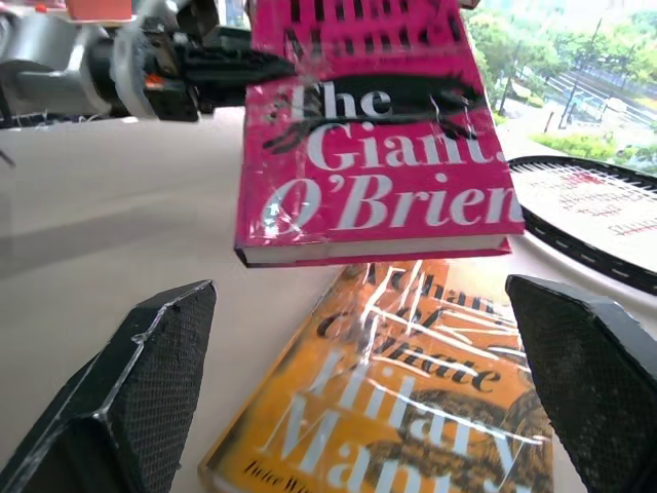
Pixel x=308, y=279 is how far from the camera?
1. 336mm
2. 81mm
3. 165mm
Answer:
1.
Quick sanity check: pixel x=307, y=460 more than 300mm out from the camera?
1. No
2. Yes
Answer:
1.
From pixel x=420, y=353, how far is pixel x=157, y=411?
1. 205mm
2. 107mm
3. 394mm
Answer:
1.
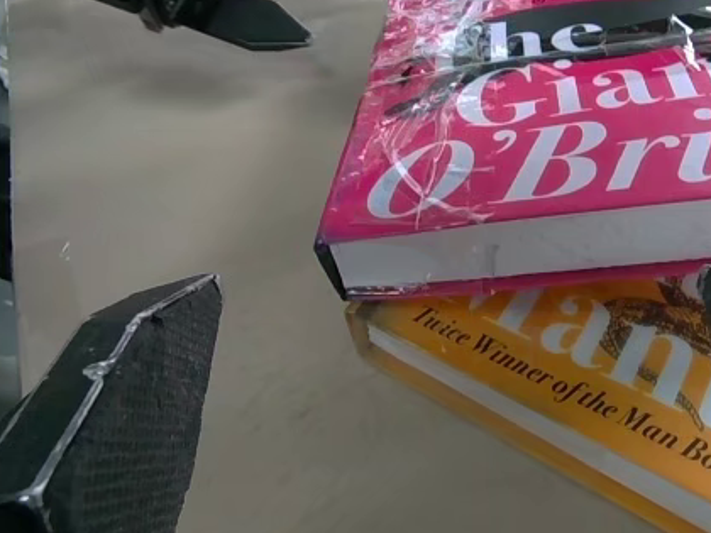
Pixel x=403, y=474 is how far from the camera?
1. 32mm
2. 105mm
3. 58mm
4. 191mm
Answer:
4.
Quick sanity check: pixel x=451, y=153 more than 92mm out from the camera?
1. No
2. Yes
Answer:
2.
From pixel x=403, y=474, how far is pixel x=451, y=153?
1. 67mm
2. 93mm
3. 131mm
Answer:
2.
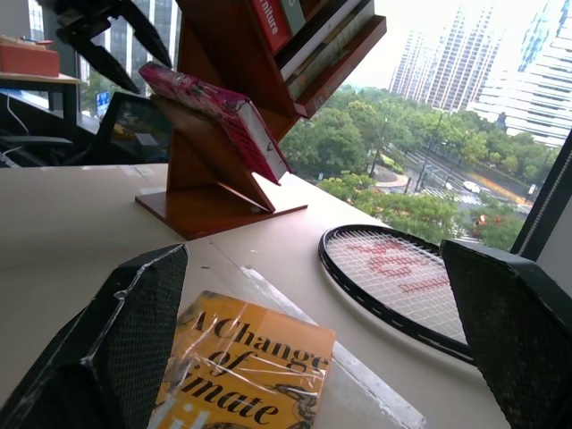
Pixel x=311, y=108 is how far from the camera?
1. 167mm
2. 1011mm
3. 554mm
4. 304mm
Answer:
3.
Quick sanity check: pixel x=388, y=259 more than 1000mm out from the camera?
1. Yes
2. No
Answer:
2.
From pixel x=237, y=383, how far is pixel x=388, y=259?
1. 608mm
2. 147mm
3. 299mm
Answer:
3.
